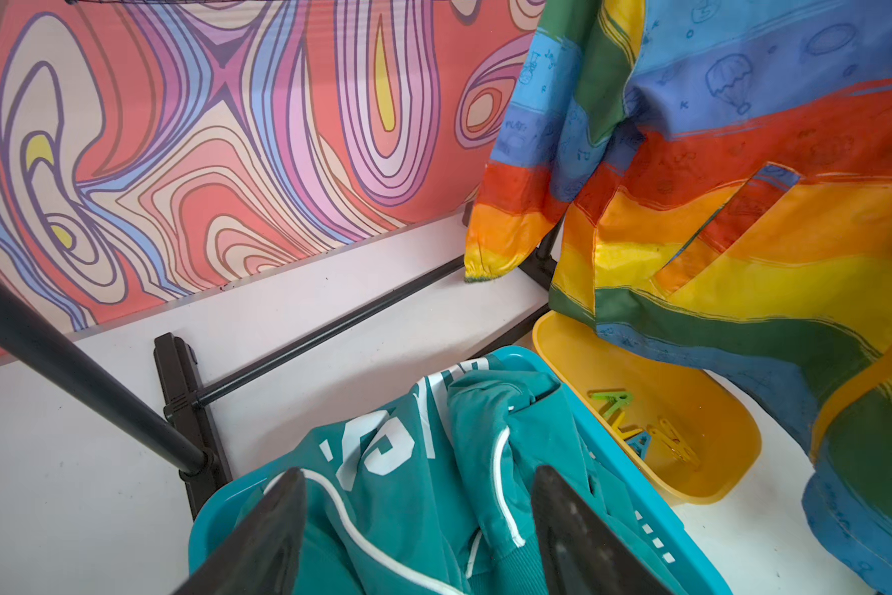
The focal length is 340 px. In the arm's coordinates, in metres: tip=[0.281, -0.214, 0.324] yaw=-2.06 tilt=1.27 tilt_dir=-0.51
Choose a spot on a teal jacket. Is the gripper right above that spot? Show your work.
Teal jacket: at (418, 473)
Spot straight below the gripper: (406, 563)
Gap right in the image ≈ 0.007 m
Gap up in the image ≈ 0.047 m
Image right, in the arm's axes = (cos(yaw), sin(yaw)) = (cos(-2.06), sin(-2.06)) = (-0.470, -0.883)
Image up, in the arm's axes = (-sin(yaw), cos(yaw)) = (0.883, -0.470)
Move = gap right × image right + gap up × image up = 0.007 × (-0.470, -0.883) + 0.047 × (0.883, -0.470) = (0.038, -0.028) m
Goal = tip + move = (0.281, -0.214) + (0.038, -0.028) = (0.319, -0.242) m
Length of the move = √(0.038² + (-0.028)²) = 0.047 m
Lined up (within 0.02 m)? 0.047 ≥ 0.02, so no
